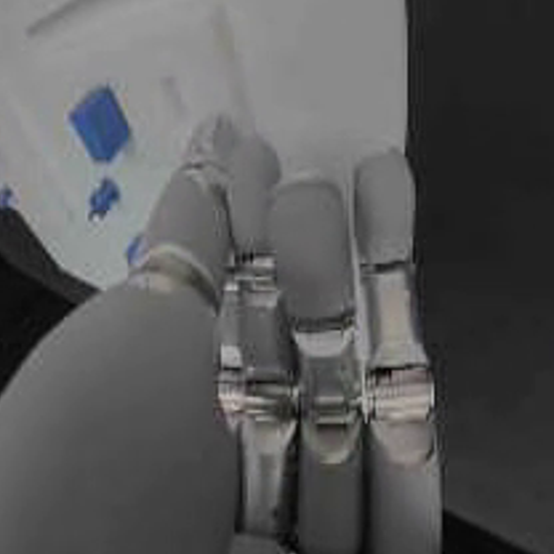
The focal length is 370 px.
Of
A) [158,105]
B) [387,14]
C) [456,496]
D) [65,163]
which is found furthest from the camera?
[456,496]

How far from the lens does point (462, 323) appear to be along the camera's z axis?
6.25 inches

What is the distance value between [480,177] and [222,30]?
0.089 metres

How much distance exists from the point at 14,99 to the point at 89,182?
0.066m

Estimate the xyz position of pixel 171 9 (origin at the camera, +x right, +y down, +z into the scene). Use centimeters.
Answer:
(-3.0, -7.1, 10.3)

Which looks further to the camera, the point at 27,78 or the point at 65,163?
the point at 65,163

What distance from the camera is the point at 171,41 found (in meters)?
0.106

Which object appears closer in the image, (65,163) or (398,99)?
(398,99)

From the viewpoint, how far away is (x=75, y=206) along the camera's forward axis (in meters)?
0.244

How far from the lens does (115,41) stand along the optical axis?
11.5 cm

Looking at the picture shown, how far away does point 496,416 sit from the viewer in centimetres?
18.7

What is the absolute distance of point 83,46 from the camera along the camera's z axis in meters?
0.124

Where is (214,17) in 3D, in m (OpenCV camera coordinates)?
(-0.015, -0.063, 0.098)

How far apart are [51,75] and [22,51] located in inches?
0.89

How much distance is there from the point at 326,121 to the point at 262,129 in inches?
0.94

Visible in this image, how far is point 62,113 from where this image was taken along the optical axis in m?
0.164

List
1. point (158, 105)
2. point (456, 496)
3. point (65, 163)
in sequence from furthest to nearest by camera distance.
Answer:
point (456, 496), point (65, 163), point (158, 105)

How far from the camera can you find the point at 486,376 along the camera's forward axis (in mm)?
172

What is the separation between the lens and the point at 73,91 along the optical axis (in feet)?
0.478

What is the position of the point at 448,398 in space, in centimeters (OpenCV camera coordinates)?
(10.4, 5.4, 20.1)

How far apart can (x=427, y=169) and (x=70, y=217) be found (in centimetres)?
26.3

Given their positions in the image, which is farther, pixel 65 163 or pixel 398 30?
pixel 65 163

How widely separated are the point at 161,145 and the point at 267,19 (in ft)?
0.219
